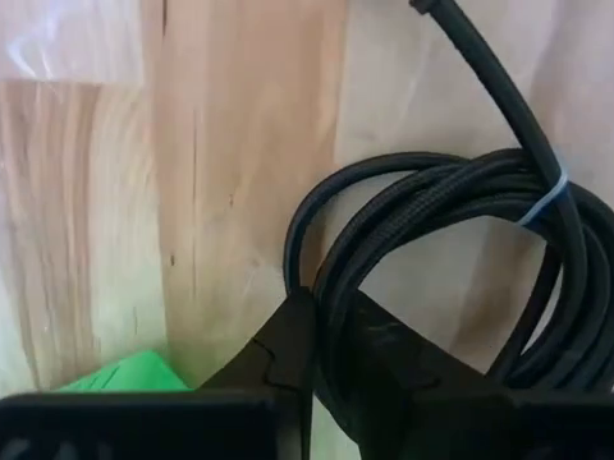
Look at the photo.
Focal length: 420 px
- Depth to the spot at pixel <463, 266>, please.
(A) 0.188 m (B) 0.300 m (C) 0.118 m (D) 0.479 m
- C
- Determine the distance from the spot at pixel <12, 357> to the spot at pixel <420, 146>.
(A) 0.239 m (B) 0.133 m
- B
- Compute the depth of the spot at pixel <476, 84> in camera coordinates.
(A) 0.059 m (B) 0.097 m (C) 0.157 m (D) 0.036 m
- B
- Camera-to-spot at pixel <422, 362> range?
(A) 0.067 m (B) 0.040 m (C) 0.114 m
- A
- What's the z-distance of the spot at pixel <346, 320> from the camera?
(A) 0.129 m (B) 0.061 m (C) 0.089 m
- C
